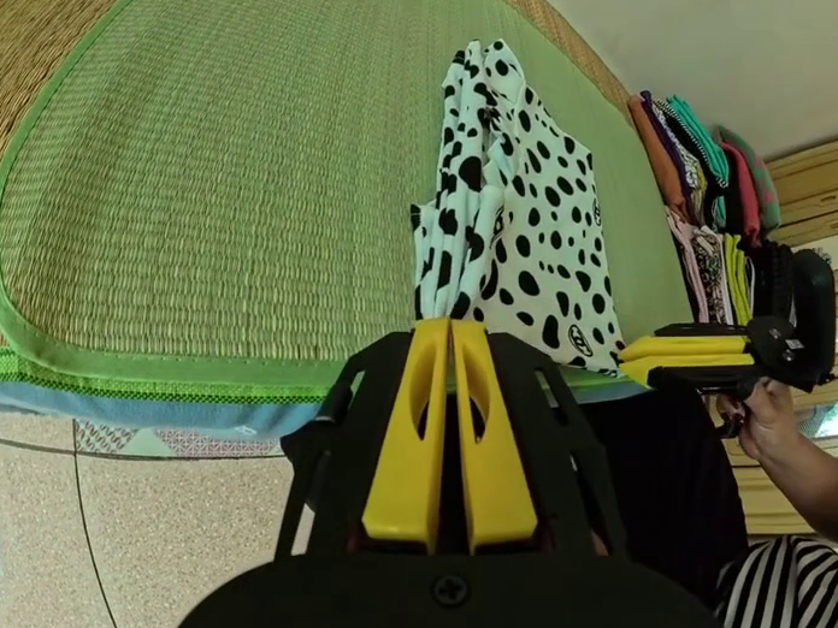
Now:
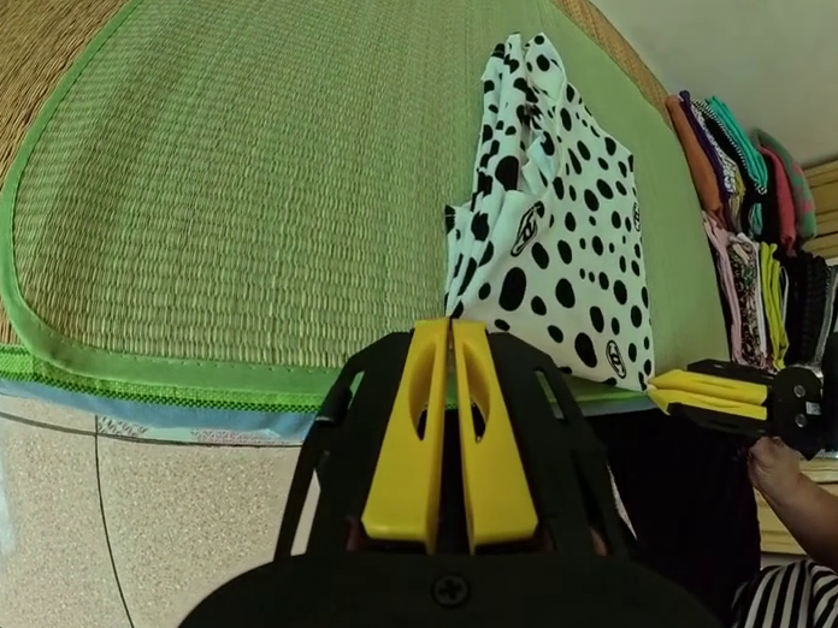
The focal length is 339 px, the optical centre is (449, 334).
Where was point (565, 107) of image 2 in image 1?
[524, 109]
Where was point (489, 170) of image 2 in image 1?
[452, 170]
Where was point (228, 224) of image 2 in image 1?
[202, 226]
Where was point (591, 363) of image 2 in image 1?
[555, 346]
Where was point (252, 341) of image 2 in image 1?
[227, 336]
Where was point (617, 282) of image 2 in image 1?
[578, 272]
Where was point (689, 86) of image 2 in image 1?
[650, 86]
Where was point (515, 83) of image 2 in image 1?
[476, 88]
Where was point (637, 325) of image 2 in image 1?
[600, 311]
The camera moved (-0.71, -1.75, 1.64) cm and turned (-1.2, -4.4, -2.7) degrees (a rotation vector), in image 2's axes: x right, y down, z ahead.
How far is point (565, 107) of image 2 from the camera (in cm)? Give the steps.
Same point in image 1: (524, 109)
Lens distortion: too large to triangulate
Depth ≈ 52.5 cm
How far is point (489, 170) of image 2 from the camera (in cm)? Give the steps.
Same point in image 1: (452, 170)
Lens distortion: too large to triangulate
Depth ≈ 40.1 cm
